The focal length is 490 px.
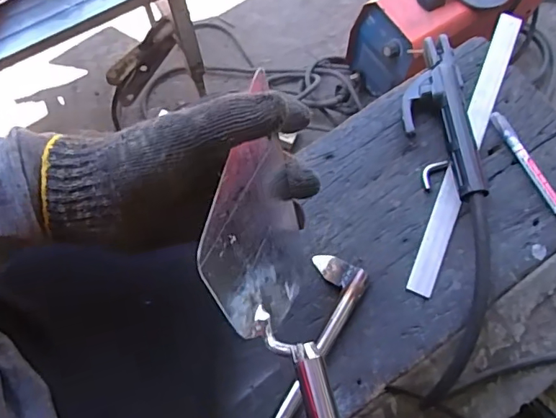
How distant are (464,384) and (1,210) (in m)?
0.69

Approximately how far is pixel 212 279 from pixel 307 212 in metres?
0.25

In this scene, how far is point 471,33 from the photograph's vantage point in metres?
0.78

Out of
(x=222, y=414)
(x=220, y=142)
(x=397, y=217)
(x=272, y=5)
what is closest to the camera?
(x=220, y=142)

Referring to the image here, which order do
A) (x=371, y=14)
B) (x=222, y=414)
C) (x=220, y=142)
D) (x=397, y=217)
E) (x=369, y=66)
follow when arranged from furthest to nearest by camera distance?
(x=369, y=66), (x=371, y=14), (x=397, y=217), (x=222, y=414), (x=220, y=142)

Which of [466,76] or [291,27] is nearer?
[466,76]

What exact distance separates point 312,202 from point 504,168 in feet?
0.71

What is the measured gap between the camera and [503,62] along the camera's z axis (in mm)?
563

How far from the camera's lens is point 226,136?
0.28 meters

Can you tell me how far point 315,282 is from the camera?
50.3 centimetres

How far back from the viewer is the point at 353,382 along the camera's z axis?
1.556ft

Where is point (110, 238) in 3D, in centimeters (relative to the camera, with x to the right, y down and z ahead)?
(-11.1, 2.0, 32.3)

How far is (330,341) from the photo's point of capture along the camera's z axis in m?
0.47

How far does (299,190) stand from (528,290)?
615mm

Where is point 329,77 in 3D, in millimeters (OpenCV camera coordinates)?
(105, -269, 998)

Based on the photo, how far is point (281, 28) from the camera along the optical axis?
1.03 metres

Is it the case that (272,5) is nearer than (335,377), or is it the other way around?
(335,377)

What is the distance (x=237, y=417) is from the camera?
460 mm

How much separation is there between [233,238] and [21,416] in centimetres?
20.1

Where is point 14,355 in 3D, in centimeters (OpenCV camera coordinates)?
(-19.0, 10.6, 35.3)

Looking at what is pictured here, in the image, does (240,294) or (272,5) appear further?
(272,5)

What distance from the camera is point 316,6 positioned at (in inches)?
41.15

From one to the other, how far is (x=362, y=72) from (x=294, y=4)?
0.23m
